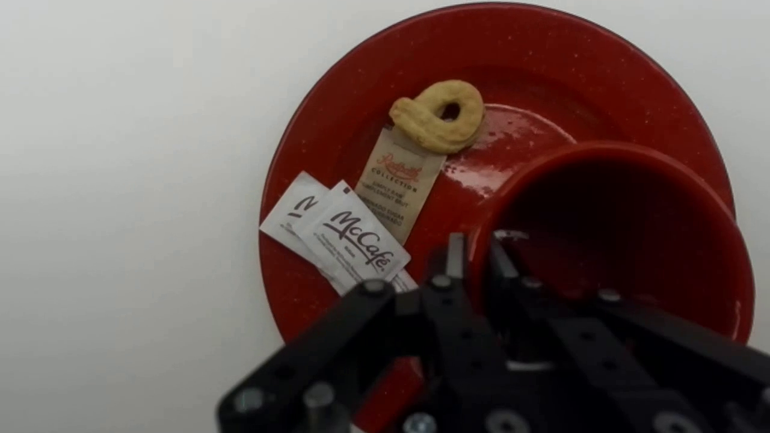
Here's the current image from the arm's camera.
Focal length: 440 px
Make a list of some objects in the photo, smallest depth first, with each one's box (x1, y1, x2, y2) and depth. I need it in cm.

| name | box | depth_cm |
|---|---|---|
| white sugar packet | [295, 181, 411, 286] | 25.3 |
| white sugar packet | [260, 171, 417, 295] | 25.4 |
| red plate | [259, 4, 734, 432] | 25.8 |
| brown sugar packet | [355, 127, 446, 244] | 26.7 |

